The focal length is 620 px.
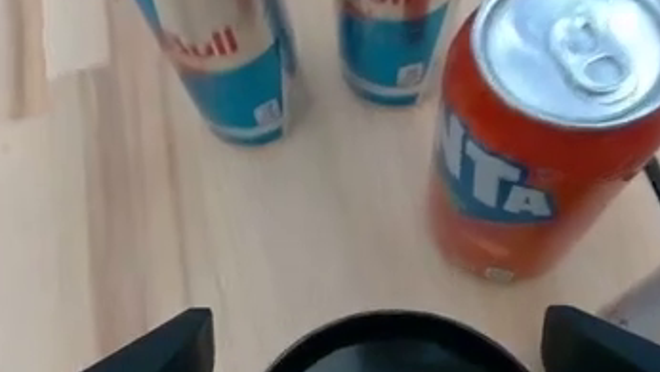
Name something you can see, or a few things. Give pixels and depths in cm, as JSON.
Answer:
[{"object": "orange can", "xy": [542, 105], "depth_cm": 15.8}]

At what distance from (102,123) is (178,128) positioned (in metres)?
0.047

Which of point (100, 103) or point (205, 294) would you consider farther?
point (100, 103)

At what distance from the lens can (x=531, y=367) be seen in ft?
0.809

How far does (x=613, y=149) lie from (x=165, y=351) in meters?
0.126

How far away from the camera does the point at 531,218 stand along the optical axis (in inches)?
7.51

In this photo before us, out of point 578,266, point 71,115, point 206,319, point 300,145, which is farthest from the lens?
point 71,115

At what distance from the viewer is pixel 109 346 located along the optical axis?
30.9cm

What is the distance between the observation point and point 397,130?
11.72 inches

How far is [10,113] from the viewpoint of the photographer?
0.374 metres

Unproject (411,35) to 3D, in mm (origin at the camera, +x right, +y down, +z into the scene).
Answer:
(32, -60, 252)

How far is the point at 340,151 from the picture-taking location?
11.65 inches

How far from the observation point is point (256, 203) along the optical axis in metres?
0.289

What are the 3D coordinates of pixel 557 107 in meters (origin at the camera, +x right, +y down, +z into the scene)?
(0.057, -0.020, 0.157)

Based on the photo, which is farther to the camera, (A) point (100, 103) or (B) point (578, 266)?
(A) point (100, 103)

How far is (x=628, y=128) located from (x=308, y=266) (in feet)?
0.503

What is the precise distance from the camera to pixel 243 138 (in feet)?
0.960

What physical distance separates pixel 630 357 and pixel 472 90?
9.9 centimetres
